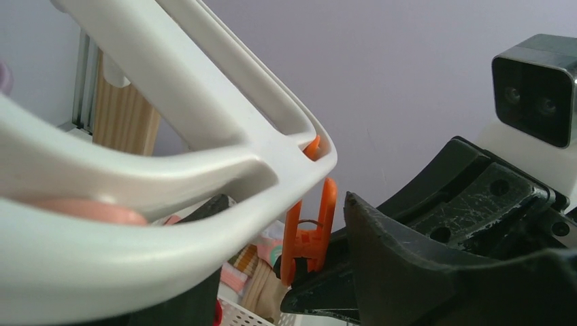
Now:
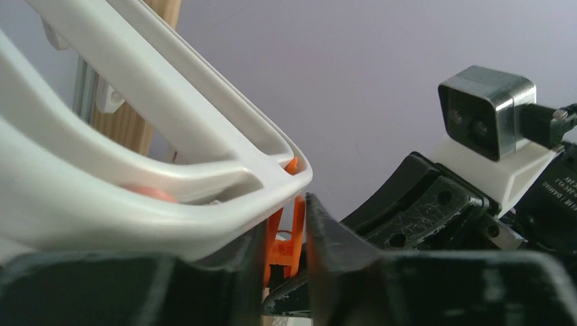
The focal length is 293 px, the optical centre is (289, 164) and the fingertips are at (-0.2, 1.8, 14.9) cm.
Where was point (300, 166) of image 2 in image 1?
[323, 146]
